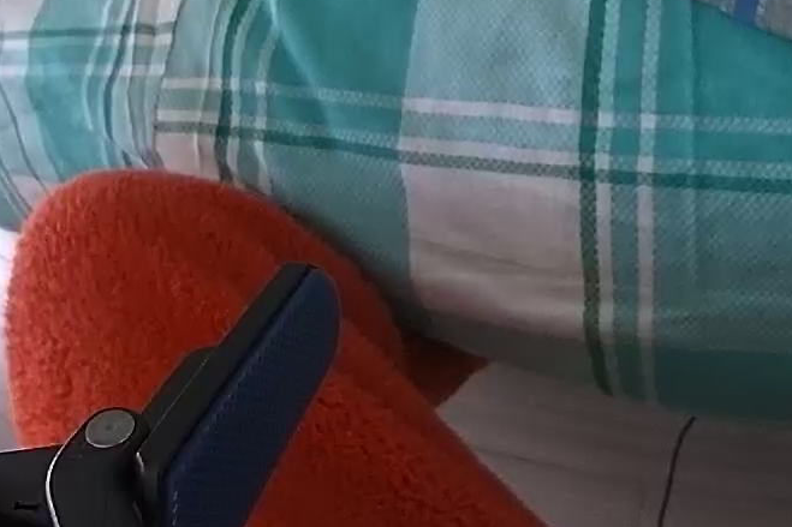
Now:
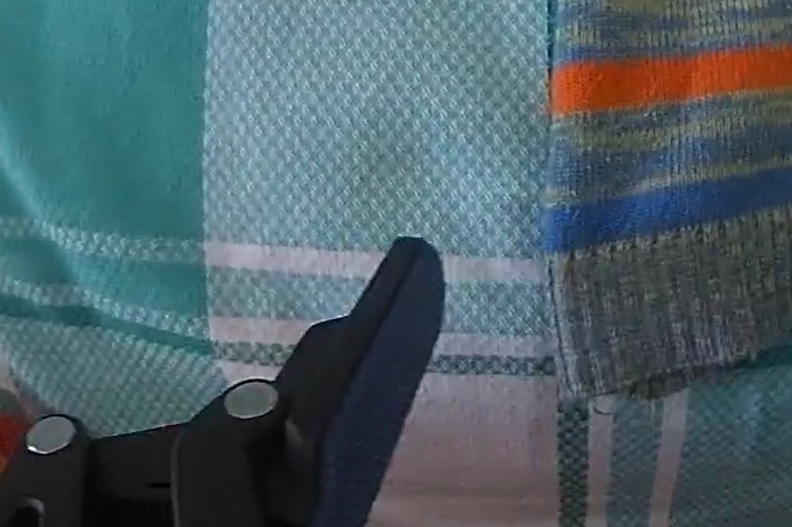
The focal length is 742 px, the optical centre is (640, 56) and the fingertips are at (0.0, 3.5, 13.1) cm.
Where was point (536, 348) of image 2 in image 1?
[569, 160]
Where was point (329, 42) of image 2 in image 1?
out of view
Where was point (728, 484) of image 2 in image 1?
[686, 286]
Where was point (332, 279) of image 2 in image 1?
[468, 117]
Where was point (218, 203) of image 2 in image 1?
[414, 78]
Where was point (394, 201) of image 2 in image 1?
[504, 77]
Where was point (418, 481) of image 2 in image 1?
[502, 257]
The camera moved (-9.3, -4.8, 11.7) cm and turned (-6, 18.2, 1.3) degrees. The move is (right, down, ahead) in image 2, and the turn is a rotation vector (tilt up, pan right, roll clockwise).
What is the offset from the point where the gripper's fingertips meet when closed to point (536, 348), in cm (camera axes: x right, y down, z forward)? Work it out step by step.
Same point in image 1: (569, 160)
Lens distortion: large, but it has little effect on this depth
With the camera's turn undone = (569, 160) rotated by (6, -18.2, -1.3) degrees = (318, 91)
Disparity in y = 91 − 348 = -257 px
Pixels from centre = 91 − 56 = 35 px
Depth = (focal length × move down − pixels from centre × move ahead) ÷ disparity = (742 × (-4.8) − 35 × 11.7) ÷ (-257) = (-3561.6 − 409.5) ÷ (-257) = -3971.1 ÷ (-257) = 15.5 cm
Right of the camera ≈ -2.3 cm
Down from the camera ≈ 6.5 cm
Offset = (right, down, depth) − fingertips = (-2.3, 6.5, 15.5) − (0.0, 3.5, 13.1) = (-2.3, 3.0, 2.4) cm
Would closing now pinch that exact spot? no
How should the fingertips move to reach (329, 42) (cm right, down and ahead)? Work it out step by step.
Same point in image 1: out of view, so can't triangulate
Depth by eye ≈ 14.7 cm
Right of the camera ≈ -6.6 cm
Down from the camera ≈ -0.3 cm
Offset = (right, down, depth) − fingertips = (-6.6, -0.3, 14.7) − (0.0, 3.5, 13.1) = (-6.6, -3.8, 1.6) cm
Would closing now pinch that exact spot? no
